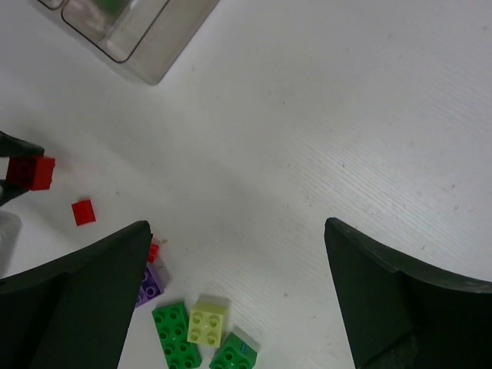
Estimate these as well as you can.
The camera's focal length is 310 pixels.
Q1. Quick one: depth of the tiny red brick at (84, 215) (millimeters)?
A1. About 310 millimeters.

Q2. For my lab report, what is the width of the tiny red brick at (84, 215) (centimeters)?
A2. About 1.9 centimeters.

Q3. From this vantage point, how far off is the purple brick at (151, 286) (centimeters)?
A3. About 28.4 centimeters.

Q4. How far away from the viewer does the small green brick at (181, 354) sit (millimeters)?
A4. About 291 millimeters.

